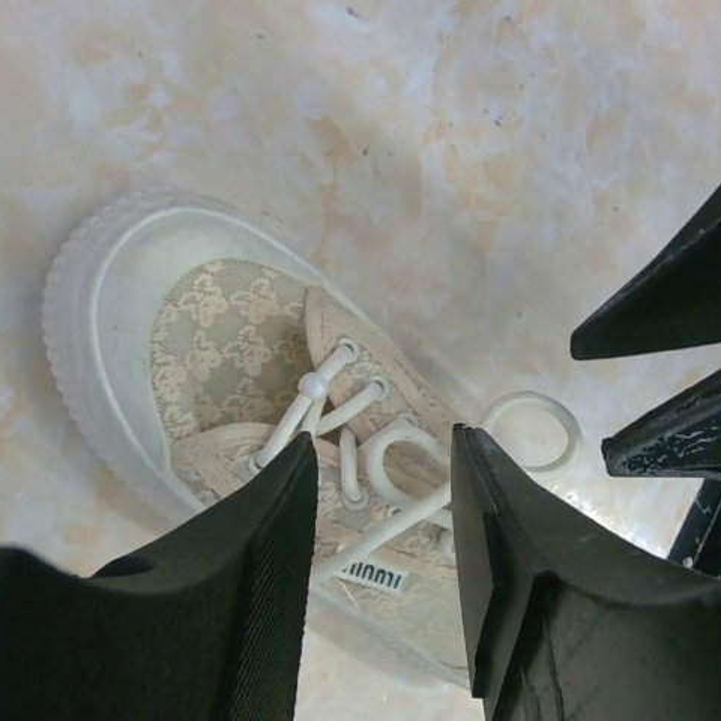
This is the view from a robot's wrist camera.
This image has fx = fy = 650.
Lateral offset direction of the light cream canvas sneaker at pixel (x=220, y=353) relative to the TCP: left or right? Answer in a sentence.
Relative to the end effector, the light cream canvas sneaker at pixel (x=220, y=353) falls on the left.
Tool tip moves 10 cm along its heading. Still short of the light cream canvas sneaker at pixel (x=220, y=353) afterwards? Write 1 for yes and 0 for no.
0
